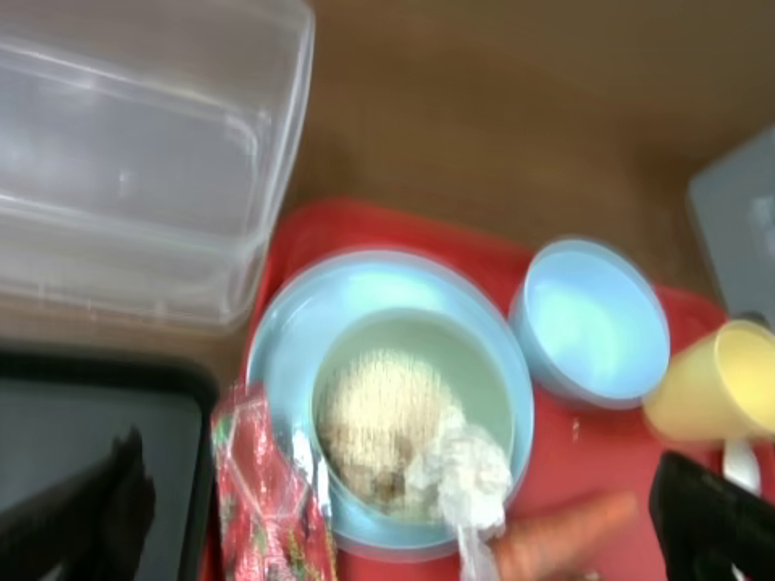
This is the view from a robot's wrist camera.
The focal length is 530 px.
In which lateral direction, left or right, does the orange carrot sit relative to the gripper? right
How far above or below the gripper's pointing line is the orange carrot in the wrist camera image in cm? down: 18.6
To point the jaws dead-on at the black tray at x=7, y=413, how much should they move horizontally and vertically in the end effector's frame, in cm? left: 20.0; down: 10.0
